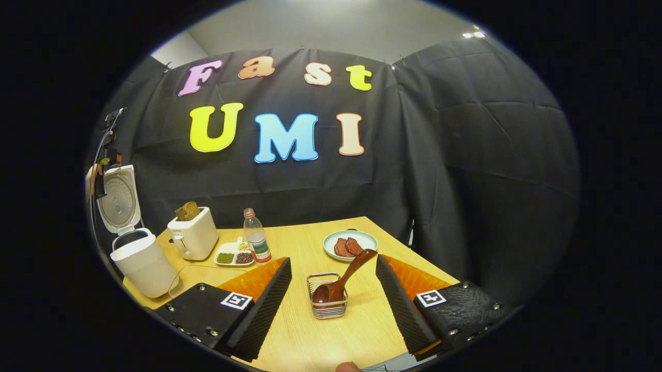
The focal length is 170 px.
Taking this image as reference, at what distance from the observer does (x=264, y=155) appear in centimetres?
84.5

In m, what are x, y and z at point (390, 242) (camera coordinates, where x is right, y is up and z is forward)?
(0.237, -0.255, 0.603)

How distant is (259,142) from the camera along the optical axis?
2.714 ft

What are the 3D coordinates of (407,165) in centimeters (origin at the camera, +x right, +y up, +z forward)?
(50.2, 15.9, 101.0)

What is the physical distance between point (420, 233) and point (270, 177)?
3.215ft

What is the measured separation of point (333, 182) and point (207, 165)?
0.748 meters

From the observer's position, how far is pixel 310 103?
884mm

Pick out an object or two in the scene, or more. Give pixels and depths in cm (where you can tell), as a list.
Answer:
- wooden table (310, 341)
- chopstick holder (327, 302): 24.7 cm

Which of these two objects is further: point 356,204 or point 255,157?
point 356,204

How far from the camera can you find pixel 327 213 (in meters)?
0.976

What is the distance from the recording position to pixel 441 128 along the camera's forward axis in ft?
2.648

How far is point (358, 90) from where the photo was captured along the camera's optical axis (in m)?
0.956

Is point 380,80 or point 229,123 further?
point 380,80

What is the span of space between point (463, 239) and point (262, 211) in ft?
3.999

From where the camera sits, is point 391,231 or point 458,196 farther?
point 391,231

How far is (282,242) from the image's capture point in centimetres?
62.9

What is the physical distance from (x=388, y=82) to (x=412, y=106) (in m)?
0.315

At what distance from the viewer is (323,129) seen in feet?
3.029
